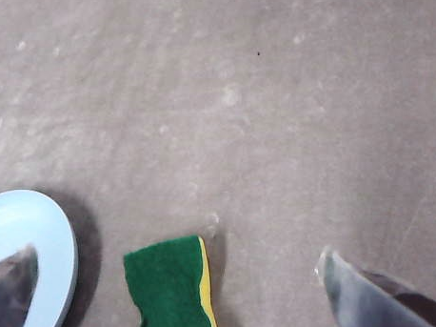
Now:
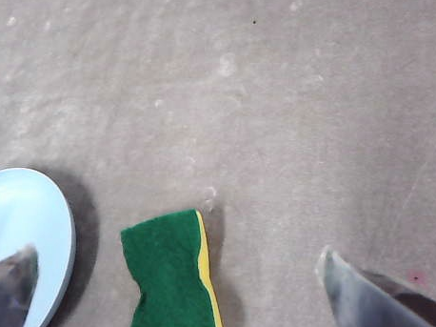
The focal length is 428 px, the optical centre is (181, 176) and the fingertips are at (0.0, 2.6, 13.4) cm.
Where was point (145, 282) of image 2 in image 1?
[146, 308]
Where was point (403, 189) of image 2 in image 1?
[403, 220]
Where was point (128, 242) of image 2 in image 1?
[130, 266]
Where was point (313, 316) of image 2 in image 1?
out of view
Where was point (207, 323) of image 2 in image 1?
out of view
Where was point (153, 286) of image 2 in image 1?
[154, 311]
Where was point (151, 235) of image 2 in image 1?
[154, 260]
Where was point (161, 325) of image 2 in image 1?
out of view
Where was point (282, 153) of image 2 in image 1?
[284, 181]
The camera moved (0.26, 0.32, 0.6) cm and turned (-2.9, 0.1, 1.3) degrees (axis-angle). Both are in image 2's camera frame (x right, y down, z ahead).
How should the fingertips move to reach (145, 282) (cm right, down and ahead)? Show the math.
In image 1: (146, 308)
Lens distortion: small
Without the rotation = (146, 308) rotated by (2.9, -0.1, -1.3) degrees = (148, 285)
Disparity in x = 148 - 145 = 3 px, too small to triangulate
Estimated depth: about 32.0 cm
Right of the camera = (x - centre x) * depth / focal length = (145 - 181) * 32.0 / 428 = -2.7 cm
Down from the camera = (y - centre y) * depth / focal length = (282 - 176) * 32.0 / 428 = 7.9 cm
Offset = (right, down, depth) - fingertips = (-2.7, 7.9, 32.0) - (0.0, 2.6, 13.4) = (-2.7, 5.3, 18.6) cm
Between the fingers? no
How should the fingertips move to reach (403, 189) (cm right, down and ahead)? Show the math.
In image 1: (403, 220)
Lens distortion: small
Without the rotation = (403, 220) rotated by (2.9, -0.1, -1.3) degrees = (402, 193)
Disparity in y = 193 - 189 = 4 px, too small to triangulate
Estimated depth: about 30.1 cm
Right of the camera: about 15.4 cm
Down from the camera: about 0.9 cm
Offset = (right, down, depth) - fingertips = (15.4, 0.9, 30.1) - (0.0, 2.6, 13.4) = (15.4, -1.7, 16.7) cm
Between the fingers? no
